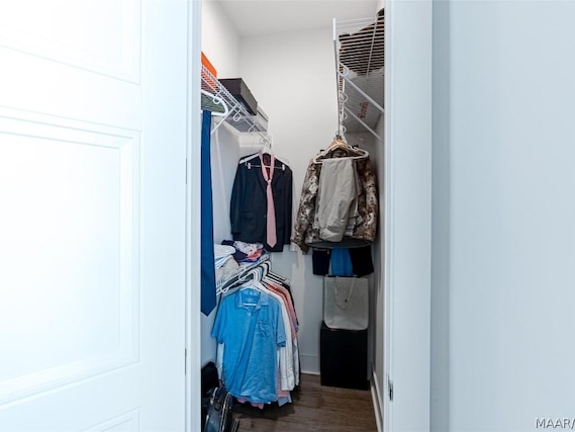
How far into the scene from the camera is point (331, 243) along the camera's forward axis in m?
2.49

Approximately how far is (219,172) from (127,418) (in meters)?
1.83

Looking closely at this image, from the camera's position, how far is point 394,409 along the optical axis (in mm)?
785

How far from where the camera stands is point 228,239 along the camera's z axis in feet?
8.81

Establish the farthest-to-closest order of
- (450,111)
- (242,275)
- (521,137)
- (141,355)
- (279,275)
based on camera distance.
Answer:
(279,275), (242,275), (141,355), (450,111), (521,137)

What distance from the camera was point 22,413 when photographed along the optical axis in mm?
685

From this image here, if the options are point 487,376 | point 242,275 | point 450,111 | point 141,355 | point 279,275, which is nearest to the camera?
point 487,376

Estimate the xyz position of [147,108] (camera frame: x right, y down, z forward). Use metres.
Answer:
(-0.39, -0.29, 0.88)

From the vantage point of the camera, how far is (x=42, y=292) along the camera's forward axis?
2.37 feet

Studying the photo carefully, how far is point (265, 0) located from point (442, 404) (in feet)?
8.83

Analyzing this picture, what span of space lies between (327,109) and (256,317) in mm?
1846

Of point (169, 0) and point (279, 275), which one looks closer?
point (169, 0)

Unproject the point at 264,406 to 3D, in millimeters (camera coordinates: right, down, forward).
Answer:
(-166, 1338, 2284)

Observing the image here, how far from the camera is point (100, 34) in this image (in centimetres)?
82

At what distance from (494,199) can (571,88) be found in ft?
0.71

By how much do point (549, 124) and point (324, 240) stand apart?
77.8 inches

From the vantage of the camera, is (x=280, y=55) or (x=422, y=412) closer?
(x=422, y=412)

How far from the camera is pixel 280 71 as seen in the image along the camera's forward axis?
293 cm

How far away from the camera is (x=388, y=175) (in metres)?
0.82

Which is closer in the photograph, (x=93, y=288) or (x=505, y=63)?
(x=505, y=63)

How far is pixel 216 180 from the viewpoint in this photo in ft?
7.86

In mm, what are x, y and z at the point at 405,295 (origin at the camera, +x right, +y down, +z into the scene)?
(277, 188, 772)

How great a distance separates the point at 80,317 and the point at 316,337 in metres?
2.38
